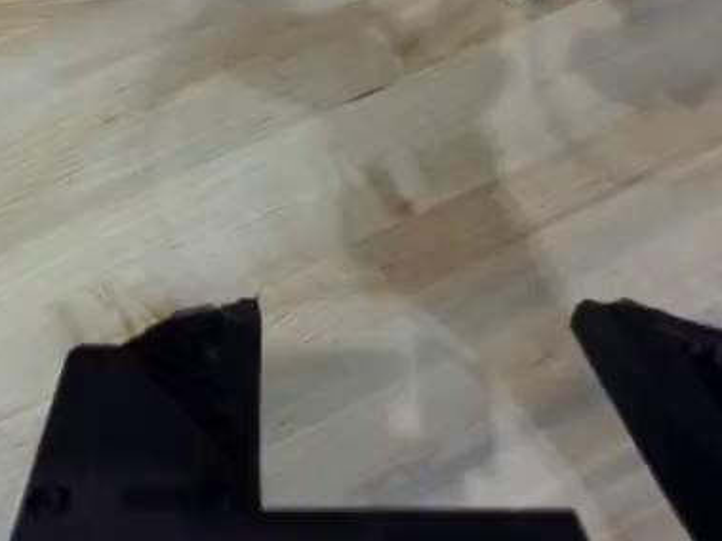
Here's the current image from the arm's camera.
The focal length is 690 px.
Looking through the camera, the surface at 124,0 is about 46.6 cm away.
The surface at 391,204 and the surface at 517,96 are 12.1 cm apart.
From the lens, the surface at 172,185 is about 44.5 cm away.
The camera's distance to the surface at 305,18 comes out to 48.7 cm.
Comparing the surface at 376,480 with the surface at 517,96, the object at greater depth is the surface at 517,96.
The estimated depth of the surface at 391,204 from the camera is 47.0 cm.
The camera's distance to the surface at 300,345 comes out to 43.9 cm.
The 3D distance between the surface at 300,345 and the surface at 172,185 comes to 13.4 cm.
